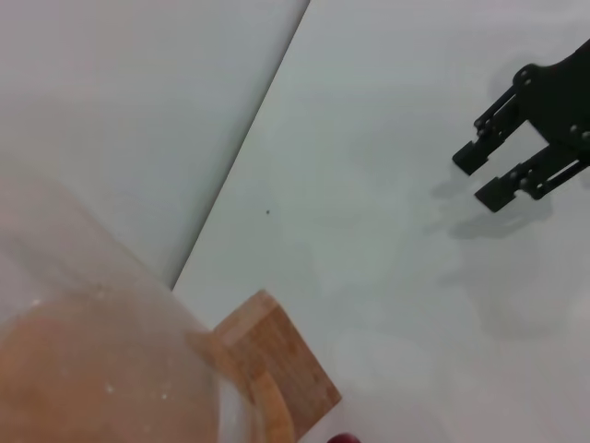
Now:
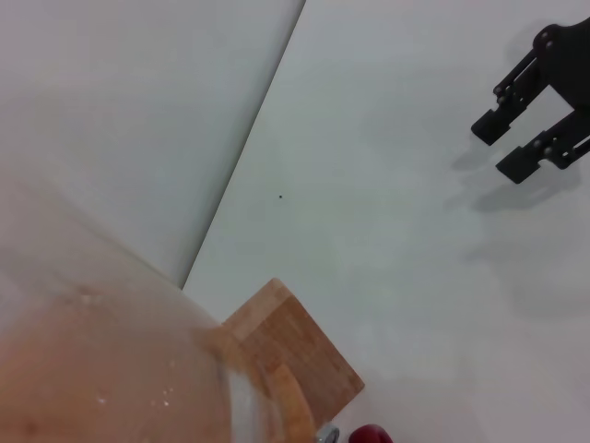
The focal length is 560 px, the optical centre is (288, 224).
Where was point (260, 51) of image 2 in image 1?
[255, 71]
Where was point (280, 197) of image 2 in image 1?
[268, 212]
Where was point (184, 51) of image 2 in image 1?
[184, 67]
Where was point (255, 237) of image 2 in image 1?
[242, 250]
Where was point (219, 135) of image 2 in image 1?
[212, 149]
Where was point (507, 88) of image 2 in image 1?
[487, 121]
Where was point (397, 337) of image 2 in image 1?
[374, 352]
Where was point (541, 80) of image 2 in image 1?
[519, 115]
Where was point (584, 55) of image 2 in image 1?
[559, 98]
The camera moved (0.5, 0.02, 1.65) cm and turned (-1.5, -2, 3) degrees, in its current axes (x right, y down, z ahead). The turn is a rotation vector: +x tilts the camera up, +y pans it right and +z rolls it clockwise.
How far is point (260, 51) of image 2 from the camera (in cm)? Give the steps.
Same point in image 1: (255, 71)
Lens distortion: small
Corrected for the turn = (255, 71) rotated by (1.5, 2, -3) degrees = (266, 57)
Disparity in x = 266 - 260 = 6 px, too small to triangulate
Depth by eye ≈ 53.3 cm
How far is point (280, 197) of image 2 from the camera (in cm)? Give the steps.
Same point in image 1: (268, 212)
Lens distortion: small
Corrected for the turn = (268, 212) rotated by (1.5, 2, -3) degrees = (287, 198)
Disparity in x = 287 - 280 = 7 px, too small to triangulate
Depth by eye ≈ 45.7 cm
